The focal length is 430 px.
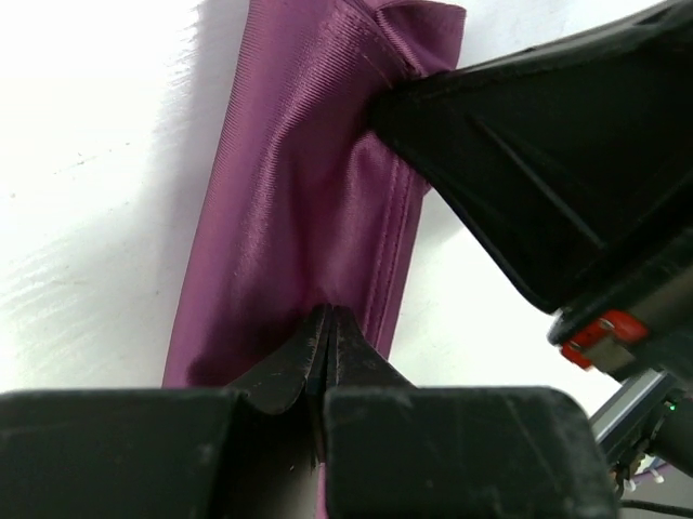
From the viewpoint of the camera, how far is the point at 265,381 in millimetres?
81

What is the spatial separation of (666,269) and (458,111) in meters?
0.063

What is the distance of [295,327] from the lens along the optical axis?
14.1 centimetres

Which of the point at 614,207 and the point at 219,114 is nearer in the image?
the point at 614,207

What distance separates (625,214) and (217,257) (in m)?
0.105

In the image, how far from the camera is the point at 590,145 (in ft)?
0.303

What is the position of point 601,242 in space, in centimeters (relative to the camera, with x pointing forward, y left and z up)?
(9.3, -5.6, 0.5)

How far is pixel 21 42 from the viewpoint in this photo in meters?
0.095

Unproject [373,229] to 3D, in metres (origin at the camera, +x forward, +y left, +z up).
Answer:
(0.147, -0.008, 0.012)

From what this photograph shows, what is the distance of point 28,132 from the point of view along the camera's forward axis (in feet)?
0.329

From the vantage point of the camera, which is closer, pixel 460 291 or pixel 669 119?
pixel 669 119

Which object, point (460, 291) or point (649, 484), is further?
point (649, 484)

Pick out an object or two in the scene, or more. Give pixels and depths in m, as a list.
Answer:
- cloth (293, 184): 0.129 m

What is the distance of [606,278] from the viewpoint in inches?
3.66

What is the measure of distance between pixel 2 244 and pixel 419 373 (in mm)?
167

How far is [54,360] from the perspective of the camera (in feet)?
0.393

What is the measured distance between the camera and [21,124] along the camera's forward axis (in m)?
0.099

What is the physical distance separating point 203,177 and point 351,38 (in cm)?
5.9
